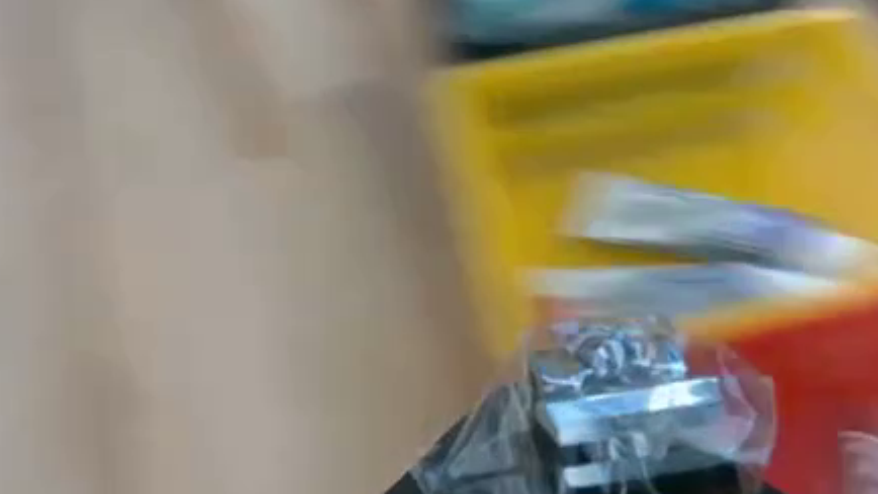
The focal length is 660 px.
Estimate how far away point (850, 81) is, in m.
0.240
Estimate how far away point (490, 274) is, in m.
0.186
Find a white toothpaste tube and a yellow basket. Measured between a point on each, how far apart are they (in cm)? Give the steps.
White toothpaste tube: at (628, 211), depth: about 25.2 cm
Yellow basket: at (759, 110), depth: about 26.4 cm
Offset across the image: about 7.0 cm
Depth offset = 26.4 - 25.2 = 1.2 cm
Total distance = sqrt(offset across the image^2 + depth offset^2) = sqrt(7.0^2 + 1.2^2) = 7.1 cm
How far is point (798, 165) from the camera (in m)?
0.265
